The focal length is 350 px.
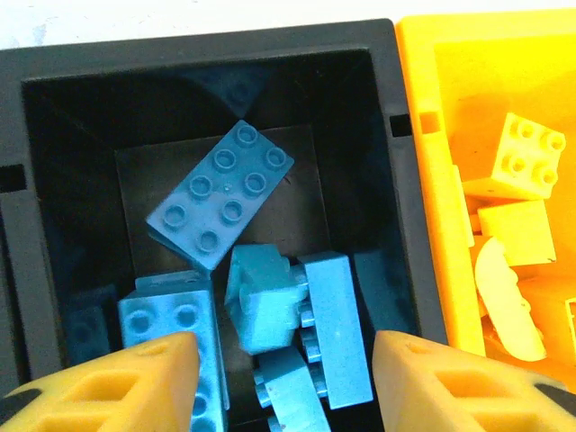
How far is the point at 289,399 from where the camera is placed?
0.474 ft

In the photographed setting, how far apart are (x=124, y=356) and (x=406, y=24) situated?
0.393ft

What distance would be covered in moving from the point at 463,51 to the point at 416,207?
5.6 cm

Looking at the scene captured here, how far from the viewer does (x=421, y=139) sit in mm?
109

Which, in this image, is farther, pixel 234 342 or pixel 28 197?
pixel 234 342

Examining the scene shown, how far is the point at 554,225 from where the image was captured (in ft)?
0.59

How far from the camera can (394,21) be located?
19.3 cm

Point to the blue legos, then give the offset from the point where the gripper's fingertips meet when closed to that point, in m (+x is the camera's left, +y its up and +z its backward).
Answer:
(220, 210), offset (0.026, 0.038, -0.050)

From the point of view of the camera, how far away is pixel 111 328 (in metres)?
0.13

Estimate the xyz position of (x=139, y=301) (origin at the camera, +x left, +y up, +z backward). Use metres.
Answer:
(0.051, -0.030, -0.126)

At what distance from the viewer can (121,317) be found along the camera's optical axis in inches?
4.95

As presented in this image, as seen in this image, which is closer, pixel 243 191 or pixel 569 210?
pixel 243 191

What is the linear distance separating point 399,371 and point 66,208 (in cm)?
10.5

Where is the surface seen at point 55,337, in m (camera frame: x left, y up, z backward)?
(0.060, -0.032, -0.092)

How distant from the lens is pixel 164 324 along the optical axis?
12.8 centimetres

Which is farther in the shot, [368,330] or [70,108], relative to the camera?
[368,330]

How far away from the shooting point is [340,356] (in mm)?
149

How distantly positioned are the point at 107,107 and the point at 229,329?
112 millimetres
